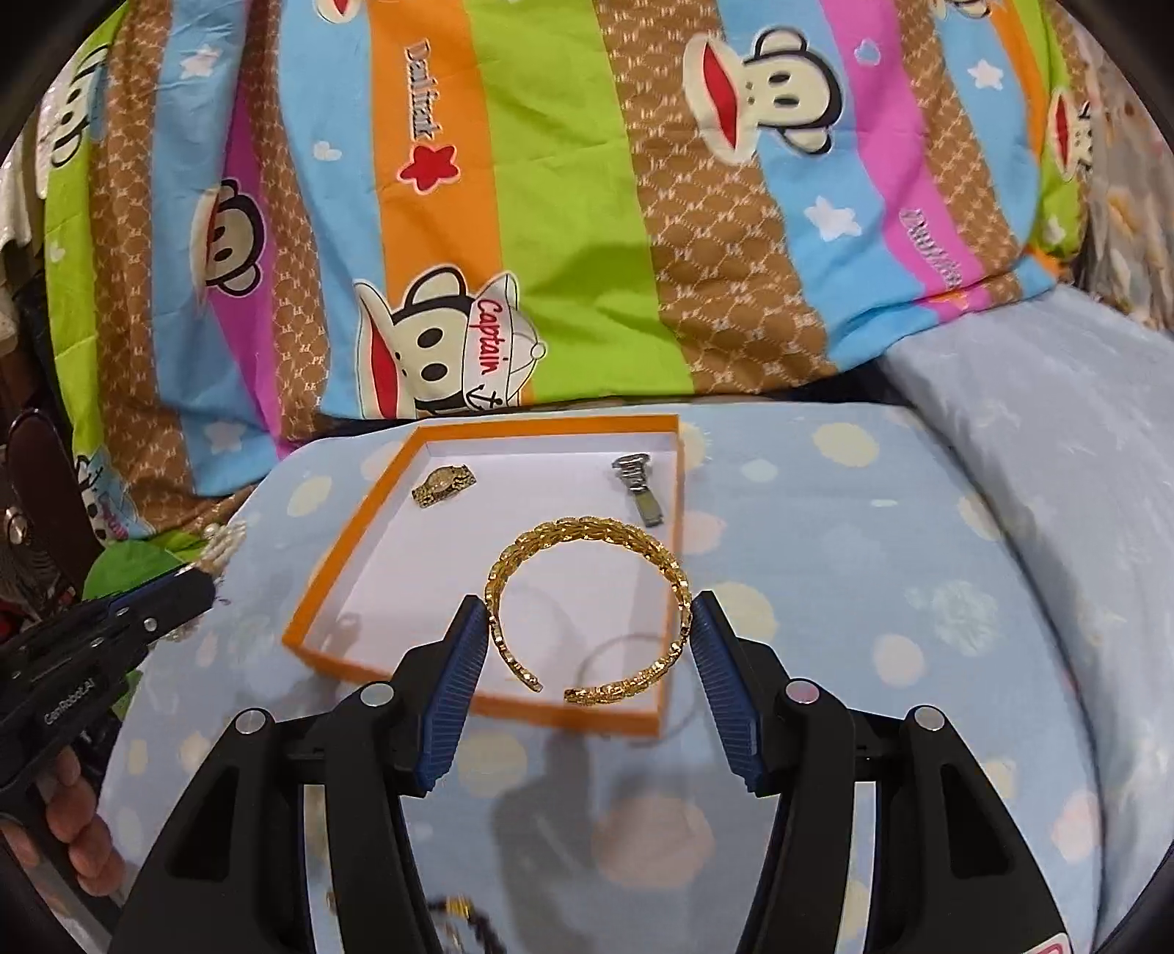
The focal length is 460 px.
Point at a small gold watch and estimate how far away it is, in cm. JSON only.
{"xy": [445, 485], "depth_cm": 31.4}
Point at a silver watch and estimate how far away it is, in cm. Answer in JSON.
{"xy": [640, 489], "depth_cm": 28.3}
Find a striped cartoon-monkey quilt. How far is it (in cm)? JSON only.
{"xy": [588, 184], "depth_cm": 38.2}
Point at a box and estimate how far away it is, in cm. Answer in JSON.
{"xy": [323, 580], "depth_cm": 24.3}
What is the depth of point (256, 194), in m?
0.409
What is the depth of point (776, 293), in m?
0.362
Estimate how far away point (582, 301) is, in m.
0.426
